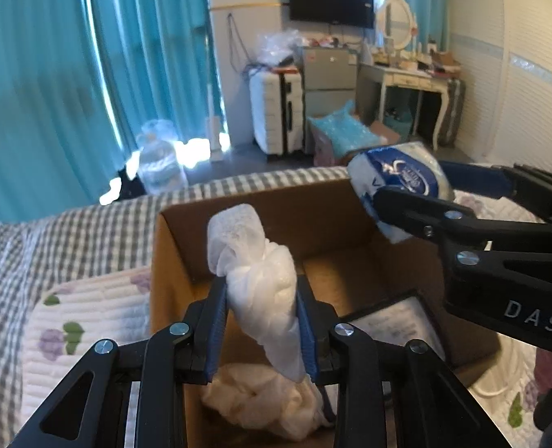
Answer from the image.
<question>What depth would a depth sensor at the camera report for the spot seen at (399, 176), in mm? No need to be exact. Answer in a sentence.</question>
<answer>Its depth is about 120 millimeters.</answer>
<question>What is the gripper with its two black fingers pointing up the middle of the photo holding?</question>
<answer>A bunched-up white, soft-looking item</answer>
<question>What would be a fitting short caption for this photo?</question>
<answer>Robot grippers working over an open cardboard box</answer>
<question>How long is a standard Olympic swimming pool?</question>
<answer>A standard Olympic swimming pool is 50 metres long.</answer>
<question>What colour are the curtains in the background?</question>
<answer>The curtains are blue-green, or teal.</answer>
<question>Which has more distance from the camera: the white cloth seen at (260, 287) or the box seen at (175, 270)? Answer in a sentence.</question>
<answer>My answer is the box.</answer>
